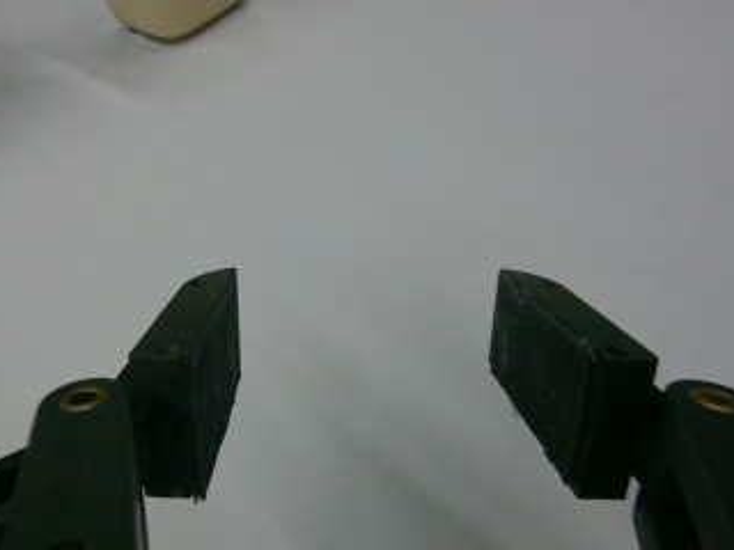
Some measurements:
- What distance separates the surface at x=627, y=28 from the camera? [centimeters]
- approx. 27.3cm
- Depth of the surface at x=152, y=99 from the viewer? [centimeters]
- approx. 28.8cm
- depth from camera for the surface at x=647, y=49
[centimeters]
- approx. 26.0cm
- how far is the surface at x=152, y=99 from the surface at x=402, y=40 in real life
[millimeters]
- approx. 153mm
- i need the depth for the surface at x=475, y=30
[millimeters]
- approx. 291mm
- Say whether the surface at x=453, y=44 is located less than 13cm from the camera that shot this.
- no
